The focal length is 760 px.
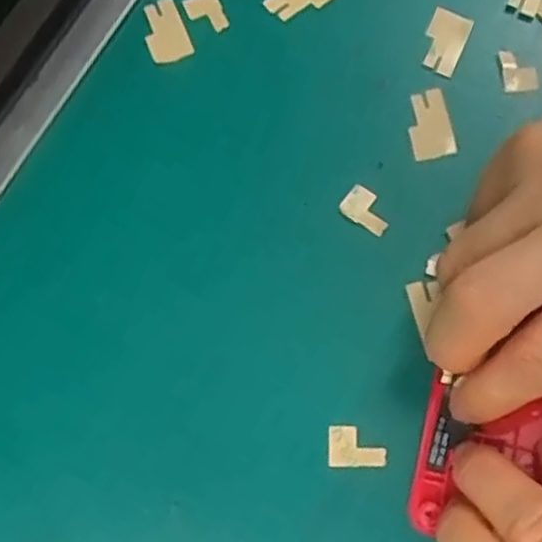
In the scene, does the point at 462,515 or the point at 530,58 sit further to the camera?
the point at 530,58

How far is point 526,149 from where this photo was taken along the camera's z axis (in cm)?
21.5

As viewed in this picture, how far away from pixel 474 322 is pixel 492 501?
5.0cm

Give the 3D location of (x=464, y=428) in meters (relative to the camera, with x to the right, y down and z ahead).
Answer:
(0.061, 0.050, 0.235)

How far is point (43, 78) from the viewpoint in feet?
0.96

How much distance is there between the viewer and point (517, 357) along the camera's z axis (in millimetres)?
204

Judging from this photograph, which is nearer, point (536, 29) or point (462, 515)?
point (462, 515)

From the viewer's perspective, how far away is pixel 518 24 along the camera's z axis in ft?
0.97

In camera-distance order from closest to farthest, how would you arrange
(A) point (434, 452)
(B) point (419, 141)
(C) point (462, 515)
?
(C) point (462, 515)
(A) point (434, 452)
(B) point (419, 141)

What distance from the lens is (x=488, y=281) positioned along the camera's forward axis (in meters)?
0.19

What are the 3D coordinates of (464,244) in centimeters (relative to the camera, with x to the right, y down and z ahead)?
(5.6, -0.7, 21.6)

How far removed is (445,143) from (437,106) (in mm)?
16

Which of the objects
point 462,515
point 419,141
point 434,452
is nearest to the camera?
point 462,515

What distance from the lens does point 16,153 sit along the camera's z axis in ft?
0.91

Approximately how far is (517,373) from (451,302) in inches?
1.21

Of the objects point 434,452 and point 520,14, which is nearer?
point 434,452

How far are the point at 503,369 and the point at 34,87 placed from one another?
19.8 cm

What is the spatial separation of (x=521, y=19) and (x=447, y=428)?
0.537ft

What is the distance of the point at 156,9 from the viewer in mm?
300

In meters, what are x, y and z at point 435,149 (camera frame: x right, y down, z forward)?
(0.060, -0.044, 0.275)

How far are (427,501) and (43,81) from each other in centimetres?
20.4

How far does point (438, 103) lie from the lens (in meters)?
0.28

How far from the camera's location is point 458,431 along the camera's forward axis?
236mm
